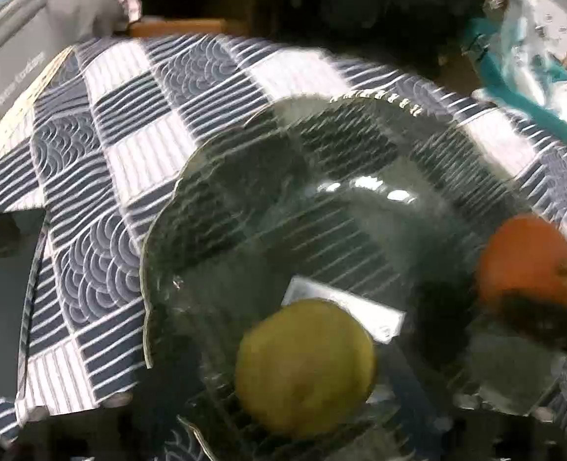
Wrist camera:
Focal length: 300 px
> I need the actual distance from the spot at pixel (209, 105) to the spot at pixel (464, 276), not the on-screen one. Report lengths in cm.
24.9
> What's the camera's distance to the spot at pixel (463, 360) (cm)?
16.6
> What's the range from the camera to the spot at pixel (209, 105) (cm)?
24.4
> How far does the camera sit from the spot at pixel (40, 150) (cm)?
21.7
